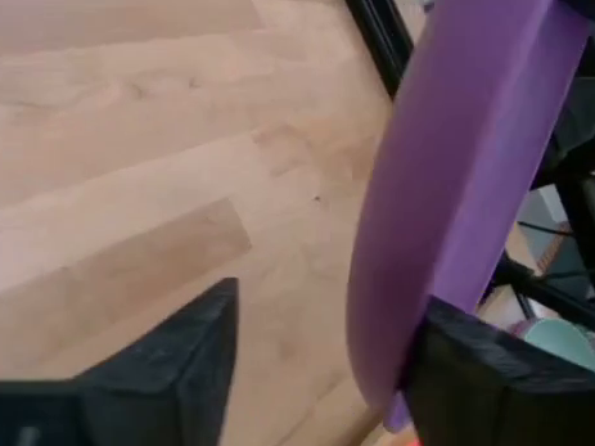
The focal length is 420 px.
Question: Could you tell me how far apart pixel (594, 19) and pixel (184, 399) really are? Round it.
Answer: approx. 22 centimetres

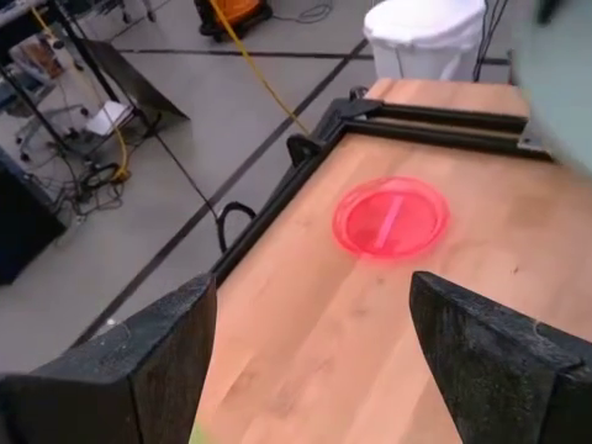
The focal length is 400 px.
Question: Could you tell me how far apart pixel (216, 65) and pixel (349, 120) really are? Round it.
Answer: approx. 291 centimetres

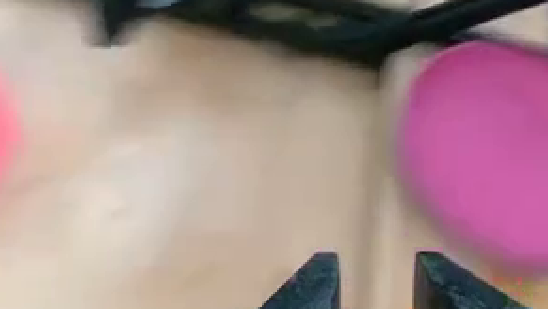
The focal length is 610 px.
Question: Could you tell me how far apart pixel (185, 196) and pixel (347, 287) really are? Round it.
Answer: approx. 14 centimetres

